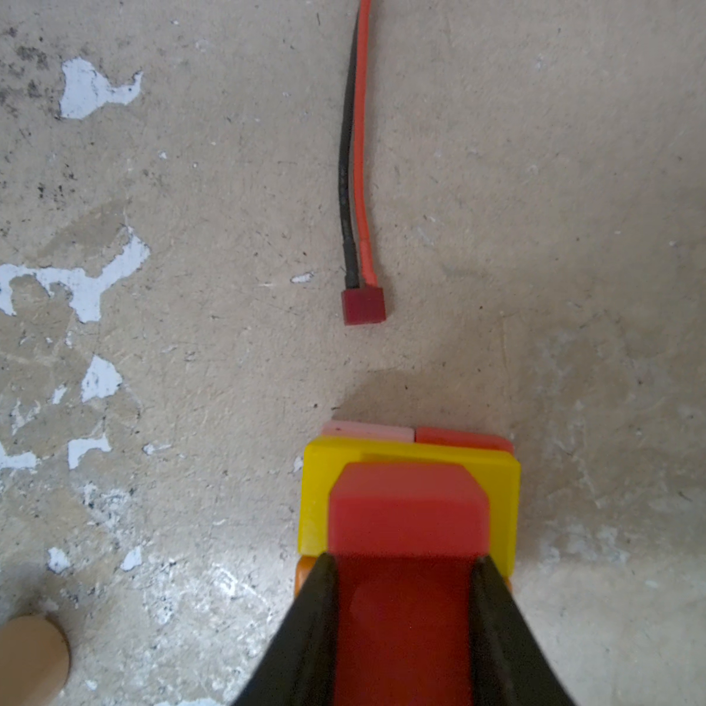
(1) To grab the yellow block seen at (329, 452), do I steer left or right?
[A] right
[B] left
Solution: B
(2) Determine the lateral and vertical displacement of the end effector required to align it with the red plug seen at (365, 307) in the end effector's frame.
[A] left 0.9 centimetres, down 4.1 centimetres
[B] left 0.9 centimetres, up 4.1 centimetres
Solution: B
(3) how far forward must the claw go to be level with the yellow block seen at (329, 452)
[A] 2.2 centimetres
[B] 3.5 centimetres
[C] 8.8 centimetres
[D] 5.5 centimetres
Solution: A
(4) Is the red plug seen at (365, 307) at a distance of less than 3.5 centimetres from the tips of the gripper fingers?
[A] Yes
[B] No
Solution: B
